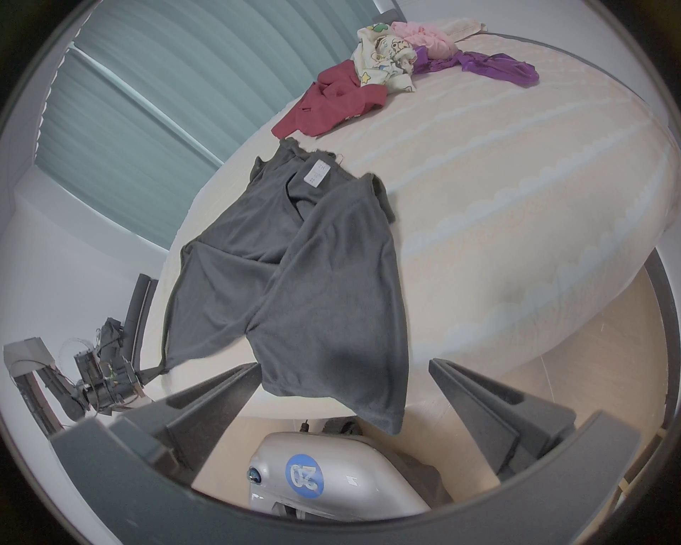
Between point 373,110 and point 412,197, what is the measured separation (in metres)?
0.25

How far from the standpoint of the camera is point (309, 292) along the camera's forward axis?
16.5cm

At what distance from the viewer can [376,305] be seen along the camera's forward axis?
0.434 ft

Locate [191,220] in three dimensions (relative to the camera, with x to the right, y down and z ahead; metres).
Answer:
(-0.804, -0.280, 0.807)

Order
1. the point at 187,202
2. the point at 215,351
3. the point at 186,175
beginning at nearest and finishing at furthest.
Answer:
the point at 215,351 → the point at 186,175 → the point at 187,202

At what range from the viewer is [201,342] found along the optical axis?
0.24 m

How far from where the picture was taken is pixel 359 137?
247 millimetres

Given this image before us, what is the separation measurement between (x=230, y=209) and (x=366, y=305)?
43.2 cm

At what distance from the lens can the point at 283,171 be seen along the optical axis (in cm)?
31.4

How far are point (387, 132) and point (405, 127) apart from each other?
27 mm

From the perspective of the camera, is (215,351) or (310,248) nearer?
(310,248)

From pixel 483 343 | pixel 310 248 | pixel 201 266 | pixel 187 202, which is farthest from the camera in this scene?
pixel 187 202

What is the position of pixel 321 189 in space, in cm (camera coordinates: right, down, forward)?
(-2.3, -10.4, 21.8)

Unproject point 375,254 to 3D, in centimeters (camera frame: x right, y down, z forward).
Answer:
(2.9, -1.5, 14.7)

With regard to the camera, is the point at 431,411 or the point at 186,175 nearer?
the point at 431,411

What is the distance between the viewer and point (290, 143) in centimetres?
32.9

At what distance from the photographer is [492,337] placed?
0.09 meters

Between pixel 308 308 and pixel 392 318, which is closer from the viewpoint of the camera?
pixel 392 318

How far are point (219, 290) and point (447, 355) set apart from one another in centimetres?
31.3

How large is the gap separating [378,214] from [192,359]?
1.195ft

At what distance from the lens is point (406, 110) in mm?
221

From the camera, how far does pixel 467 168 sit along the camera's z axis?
0.14 metres

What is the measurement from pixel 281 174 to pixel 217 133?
60.75 inches
